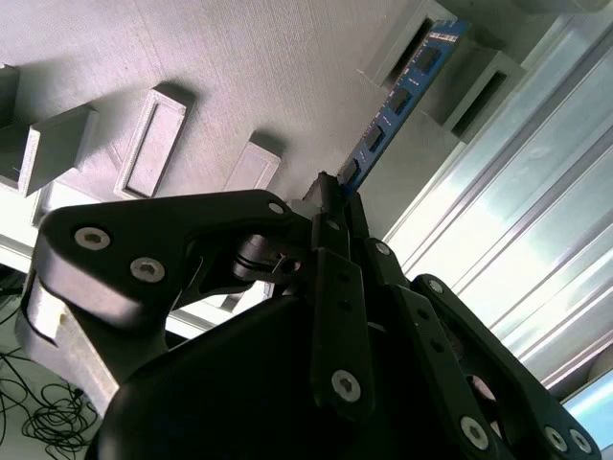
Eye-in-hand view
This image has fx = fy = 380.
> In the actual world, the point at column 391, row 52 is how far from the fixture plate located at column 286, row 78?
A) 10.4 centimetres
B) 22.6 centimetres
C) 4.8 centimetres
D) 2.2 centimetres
C
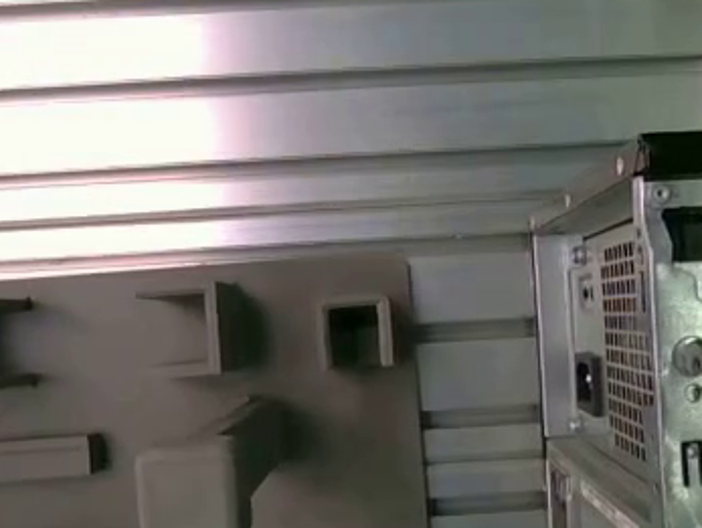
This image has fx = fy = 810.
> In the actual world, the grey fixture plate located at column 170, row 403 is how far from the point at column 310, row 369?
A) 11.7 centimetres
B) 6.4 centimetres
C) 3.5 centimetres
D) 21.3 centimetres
B
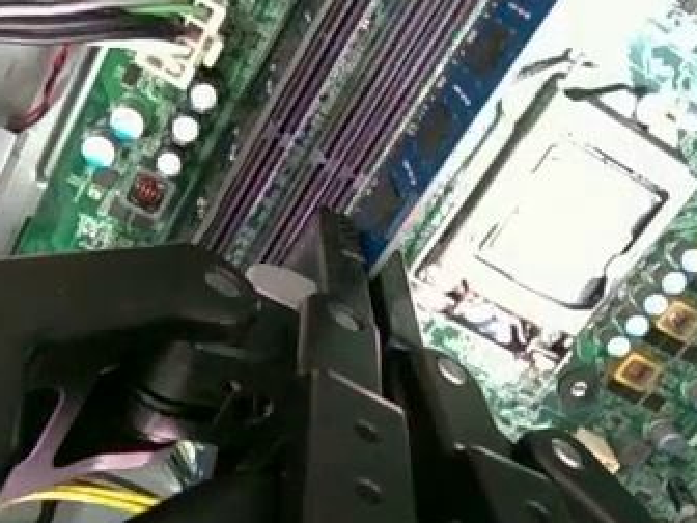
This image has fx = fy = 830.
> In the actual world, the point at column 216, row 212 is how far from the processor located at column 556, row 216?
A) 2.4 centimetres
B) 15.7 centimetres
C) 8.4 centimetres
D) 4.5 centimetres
C
